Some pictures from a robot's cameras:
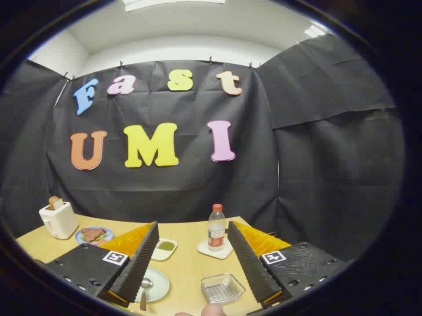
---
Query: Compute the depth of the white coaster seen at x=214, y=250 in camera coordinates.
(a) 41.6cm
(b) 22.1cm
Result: (a) 41.6cm
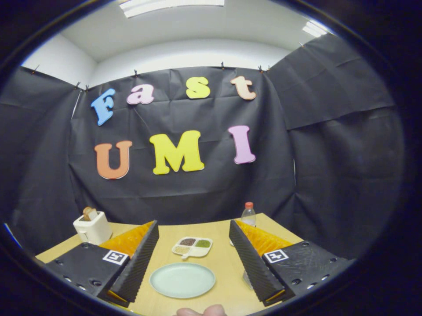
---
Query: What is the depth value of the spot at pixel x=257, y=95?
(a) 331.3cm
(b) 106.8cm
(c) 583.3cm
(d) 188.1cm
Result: (b) 106.8cm
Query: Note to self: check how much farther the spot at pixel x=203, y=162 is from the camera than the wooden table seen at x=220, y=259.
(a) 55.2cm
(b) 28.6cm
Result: (a) 55.2cm
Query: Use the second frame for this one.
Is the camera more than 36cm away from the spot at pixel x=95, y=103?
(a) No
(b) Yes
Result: (b) Yes
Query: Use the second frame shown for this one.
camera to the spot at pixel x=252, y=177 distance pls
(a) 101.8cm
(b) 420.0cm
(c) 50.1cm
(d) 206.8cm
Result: (a) 101.8cm
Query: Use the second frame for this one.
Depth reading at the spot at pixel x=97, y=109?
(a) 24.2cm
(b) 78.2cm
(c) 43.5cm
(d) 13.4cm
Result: (b) 78.2cm
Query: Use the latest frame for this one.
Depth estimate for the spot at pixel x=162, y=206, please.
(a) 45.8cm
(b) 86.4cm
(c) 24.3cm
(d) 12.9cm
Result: (b) 86.4cm
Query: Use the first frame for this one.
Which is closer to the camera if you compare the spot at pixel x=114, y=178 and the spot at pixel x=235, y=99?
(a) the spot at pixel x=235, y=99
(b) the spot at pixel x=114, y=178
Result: (b) the spot at pixel x=114, y=178
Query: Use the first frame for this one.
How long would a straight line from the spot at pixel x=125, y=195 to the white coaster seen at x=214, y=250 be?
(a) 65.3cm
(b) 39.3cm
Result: (a) 65.3cm
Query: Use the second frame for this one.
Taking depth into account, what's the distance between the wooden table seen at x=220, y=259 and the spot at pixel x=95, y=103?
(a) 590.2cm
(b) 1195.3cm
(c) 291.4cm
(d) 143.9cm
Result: (d) 143.9cm
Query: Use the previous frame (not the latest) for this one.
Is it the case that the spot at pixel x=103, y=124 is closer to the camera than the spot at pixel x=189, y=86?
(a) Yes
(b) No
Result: (a) Yes
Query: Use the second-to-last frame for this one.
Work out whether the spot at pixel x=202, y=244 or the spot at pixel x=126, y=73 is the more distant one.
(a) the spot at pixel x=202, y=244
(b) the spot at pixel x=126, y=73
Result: (b) the spot at pixel x=126, y=73
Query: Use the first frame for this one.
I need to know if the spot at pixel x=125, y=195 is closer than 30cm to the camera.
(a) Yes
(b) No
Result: (b) No
